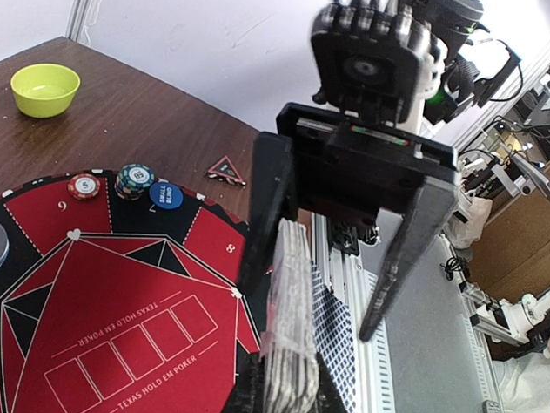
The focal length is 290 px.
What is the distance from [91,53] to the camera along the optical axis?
1.695 ft

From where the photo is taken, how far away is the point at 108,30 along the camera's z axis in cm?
56.3

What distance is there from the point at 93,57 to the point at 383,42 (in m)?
0.67

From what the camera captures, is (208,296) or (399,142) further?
(208,296)

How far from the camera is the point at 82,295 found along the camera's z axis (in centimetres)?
23.7

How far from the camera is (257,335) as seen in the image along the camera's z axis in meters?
0.32

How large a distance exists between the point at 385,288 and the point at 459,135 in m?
0.70

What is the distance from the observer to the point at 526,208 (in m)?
2.00

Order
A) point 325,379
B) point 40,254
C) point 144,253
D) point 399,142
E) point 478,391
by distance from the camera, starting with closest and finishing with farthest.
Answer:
point 325,379 < point 399,142 < point 40,254 < point 144,253 < point 478,391

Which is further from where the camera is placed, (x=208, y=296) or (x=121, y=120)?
(x=121, y=120)

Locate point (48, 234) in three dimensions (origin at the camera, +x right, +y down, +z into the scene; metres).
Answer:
(-0.246, 0.029, 0.252)

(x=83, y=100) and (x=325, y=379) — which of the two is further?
(x=83, y=100)

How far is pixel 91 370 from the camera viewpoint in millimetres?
198

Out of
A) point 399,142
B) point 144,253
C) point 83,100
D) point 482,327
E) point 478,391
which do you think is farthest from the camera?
point 482,327

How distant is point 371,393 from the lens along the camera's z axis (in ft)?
1.08

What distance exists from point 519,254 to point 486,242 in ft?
1.34

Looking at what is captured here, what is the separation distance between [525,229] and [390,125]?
9.213 feet

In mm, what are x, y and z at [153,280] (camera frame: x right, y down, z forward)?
(-133, 80, 294)

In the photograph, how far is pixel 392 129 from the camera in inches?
5.64

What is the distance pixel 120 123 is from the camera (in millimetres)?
428

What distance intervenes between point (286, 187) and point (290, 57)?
55.2 cm

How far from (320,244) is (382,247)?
186 millimetres

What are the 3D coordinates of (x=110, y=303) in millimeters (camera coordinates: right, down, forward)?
(-164, 95, 250)
